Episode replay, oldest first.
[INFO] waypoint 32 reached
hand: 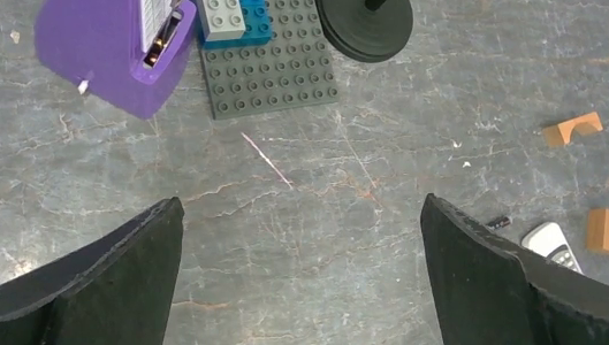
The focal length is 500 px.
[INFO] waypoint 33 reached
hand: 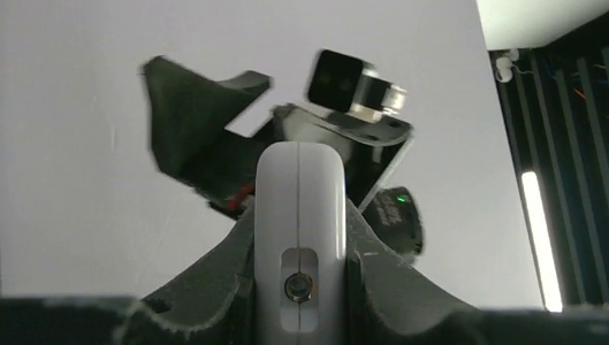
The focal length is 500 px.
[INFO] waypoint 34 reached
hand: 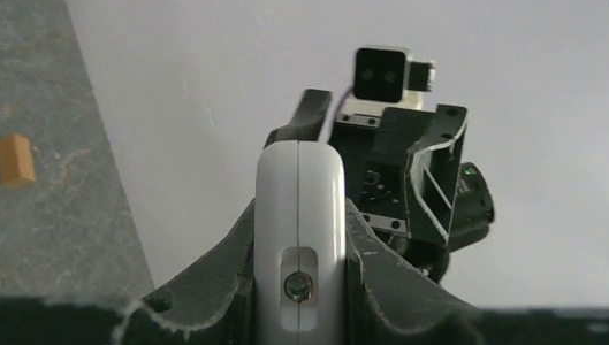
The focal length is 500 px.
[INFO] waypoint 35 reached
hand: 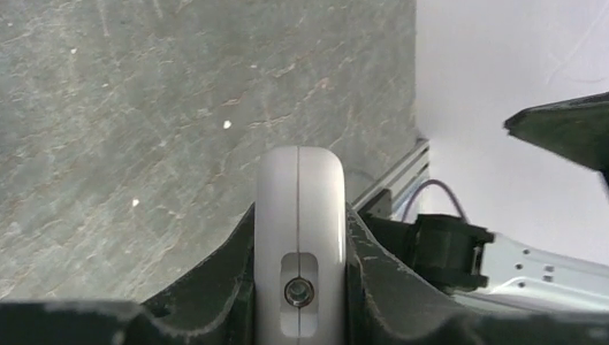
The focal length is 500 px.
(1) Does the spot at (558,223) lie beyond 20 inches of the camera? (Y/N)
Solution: Y.
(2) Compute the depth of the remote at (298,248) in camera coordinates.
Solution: About 3.4 inches.
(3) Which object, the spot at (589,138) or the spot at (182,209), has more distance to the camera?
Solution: The spot at (182,209).
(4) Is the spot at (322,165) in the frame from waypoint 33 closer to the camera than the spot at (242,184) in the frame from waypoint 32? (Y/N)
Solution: Y.
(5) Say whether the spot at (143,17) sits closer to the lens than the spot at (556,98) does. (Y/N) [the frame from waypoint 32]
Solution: Y.
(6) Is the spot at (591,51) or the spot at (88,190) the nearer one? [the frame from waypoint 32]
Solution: The spot at (88,190).
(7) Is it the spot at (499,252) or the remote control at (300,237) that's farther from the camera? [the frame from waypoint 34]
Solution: The spot at (499,252).
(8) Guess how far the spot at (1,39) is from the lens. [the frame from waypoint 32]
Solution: About 15.4 inches.
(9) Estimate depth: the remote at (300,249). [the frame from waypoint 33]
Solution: About 3.5 inches.
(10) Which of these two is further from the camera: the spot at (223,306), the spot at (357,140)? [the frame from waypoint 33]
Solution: The spot at (357,140).
